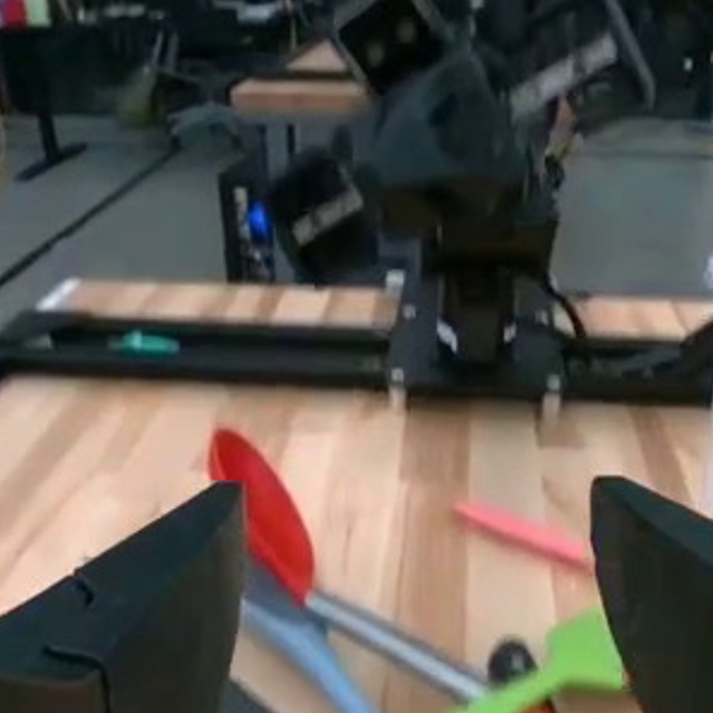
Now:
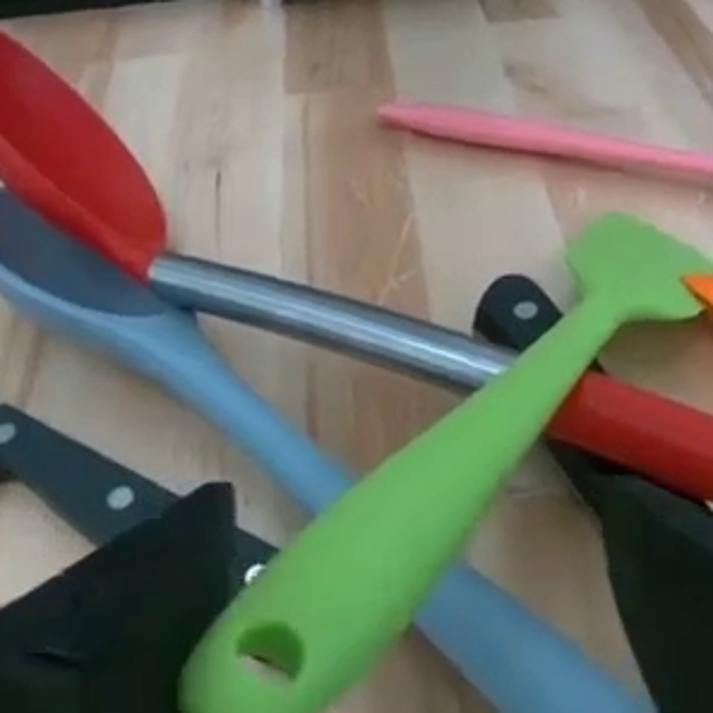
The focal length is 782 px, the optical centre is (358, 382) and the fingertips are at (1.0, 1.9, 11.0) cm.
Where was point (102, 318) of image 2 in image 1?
[275, 623]
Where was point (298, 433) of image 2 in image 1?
[374, 711]
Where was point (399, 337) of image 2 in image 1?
[438, 667]
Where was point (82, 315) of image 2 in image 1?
[265, 619]
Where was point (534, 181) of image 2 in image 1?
[545, 573]
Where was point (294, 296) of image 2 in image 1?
[384, 631]
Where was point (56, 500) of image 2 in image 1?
out of view
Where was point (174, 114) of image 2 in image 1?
[325, 480]
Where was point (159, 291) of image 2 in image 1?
[308, 613]
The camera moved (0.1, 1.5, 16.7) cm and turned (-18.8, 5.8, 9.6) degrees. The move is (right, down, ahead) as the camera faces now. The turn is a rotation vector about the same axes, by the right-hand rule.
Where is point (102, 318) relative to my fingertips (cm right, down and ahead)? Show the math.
Match in image 1: (275, 623)
Lens distortion: small
With the camera's turn undone = (275, 623) rotated by (18.8, -5.8, -9.6) degrees = (218, 378)
Disparity in x = 218 - 102 = 116 px
Pixels from centre = 218 - 358 = -140 px
Depth = (focal length × move right - pixels from centre × move ahead) / disparity = (782 × 0.1 - (-140) × 16.7) / 116 = (78.2 - (-2338)) / 116 = 2416.2 / 116 = 20.8 cm
Right of the camera = (x - centre x) × depth / focal length = (102 - 358) × 20.8 / 782 = -6.8 cm
Down from the camera = (y - centre y) × depth / focal length = (318 - 382) × 20.8 / 782 = -1.7 cm
From the fingertips = (right, down, depth) - fingertips = (-6.8, -1.7, 20.8) - (1.0, 1.9, 11.0) = (-7.8, -3.6, 9.8) cm
Would closing now pinch that exact spot? no
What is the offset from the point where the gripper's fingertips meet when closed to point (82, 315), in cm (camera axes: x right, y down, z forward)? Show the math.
Match in image 1: (265, 619)
Lens distortion: small
With the camera's turn undone = (265, 619) rotated by (18.8, -5.8, -9.6) degrees = (208, 376)
Disparity in x = 208 - 82 = 126 px
Pixels from centre = 208 - 358 = -150 px
Depth = (focal length × move right - pixels from centre × move ahead) / disparity = (782 × 0.1 - (-150) × 16.7) / 126 = (78.2 - (-2505)) / 126 = 2583.2 / 126 = 20.5 cm
Right of the camera = (x - centre x) × depth / focal length = (82 - 358) × 20.5 / 782 = -7.2 cm
Down from the camera = (y - centre y) × depth / focal length = (315 - 382) × 20.5 / 782 = -1.8 cm
From the fingertips = (right, down, depth) - fingertips = (-7.2, -1.8, 20.5) - (1.0, 1.9, 11.0) = (-8.2, -3.7, 9.5) cm
Would closing now pinch that exact spot? no
